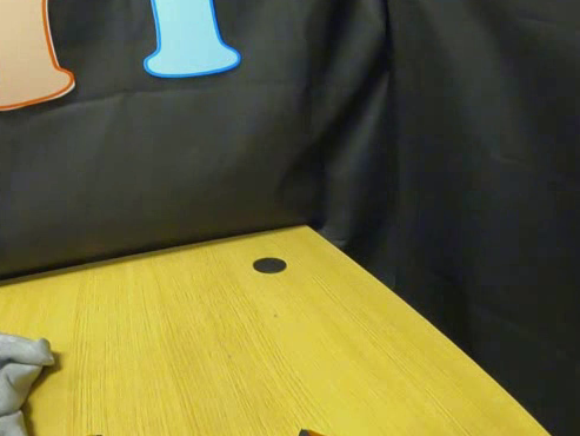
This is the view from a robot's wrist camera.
Prompt: Of the spot at pixel x=234, y=381 and the spot at pixel x=213, y=258, which is a longer way from the camera? Reply in plain English.
Response: Between the spot at pixel x=234, y=381 and the spot at pixel x=213, y=258, the more distant from the lens is the spot at pixel x=213, y=258.

Prompt: Is the camera more than 20 centimetres away from the table located at x=268, y=369? True or false?
Response: true

Prompt: What depth would a depth sensor at the camera report for the spot at pixel x=45, y=414? Reply in plain English.
Response: The spot at pixel x=45, y=414 has a depth from the camera of 27.1 centimetres.

Prompt: Depth estimate for the spot at pixel x=274, y=233, please. Reply in plain English.
Response: Along the camera's viewing axis, the spot at pixel x=274, y=233 is 73.3 centimetres out.

Prompt: I'm trying to tell which is farther from the camera, the spot at pixel x=414, y=133 or the spot at pixel x=220, y=15. Reply in plain English.
Response: Between the spot at pixel x=414, y=133 and the spot at pixel x=220, y=15, the object deeper in the scene is the spot at pixel x=414, y=133.

Prompt: Is the spot at pixel x=261, y=174 out past 160 centimetres from the camera? True or false?
Response: false

